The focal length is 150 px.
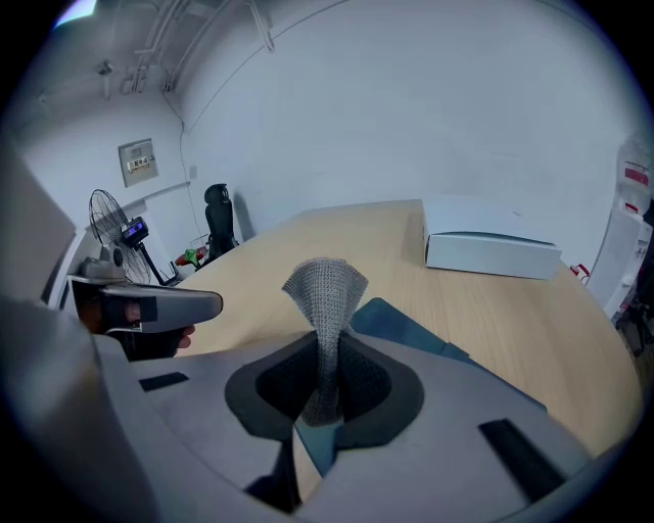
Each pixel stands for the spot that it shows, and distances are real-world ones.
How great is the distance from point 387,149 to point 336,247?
2.178 feet

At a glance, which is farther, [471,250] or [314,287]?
[471,250]

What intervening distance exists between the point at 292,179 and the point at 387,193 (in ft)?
2.157

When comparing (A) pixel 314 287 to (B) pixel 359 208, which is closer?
(A) pixel 314 287

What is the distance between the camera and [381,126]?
63.1 centimetres

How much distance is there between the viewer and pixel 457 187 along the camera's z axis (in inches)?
23.62

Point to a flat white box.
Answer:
(491, 250)

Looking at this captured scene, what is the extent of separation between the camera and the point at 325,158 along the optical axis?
0.855 meters

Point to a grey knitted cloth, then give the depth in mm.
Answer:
(325,291), 100 mm

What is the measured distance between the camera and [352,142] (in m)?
0.739

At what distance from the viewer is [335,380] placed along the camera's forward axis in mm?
87

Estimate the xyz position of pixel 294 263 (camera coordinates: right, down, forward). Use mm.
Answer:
(-78, 19, 364)

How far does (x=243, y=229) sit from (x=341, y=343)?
5.966 feet

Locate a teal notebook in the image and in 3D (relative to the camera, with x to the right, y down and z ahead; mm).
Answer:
(409, 327), at (81, 72, 135)

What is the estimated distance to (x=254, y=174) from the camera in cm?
116.3

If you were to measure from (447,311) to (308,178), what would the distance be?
1.037 meters

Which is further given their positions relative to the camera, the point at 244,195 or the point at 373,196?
the point at 244,195

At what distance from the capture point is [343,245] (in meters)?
0.392

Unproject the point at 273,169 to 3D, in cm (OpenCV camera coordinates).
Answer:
(-41.2, -65.5, 105.8)

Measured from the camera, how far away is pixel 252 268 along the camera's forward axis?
39.0cm
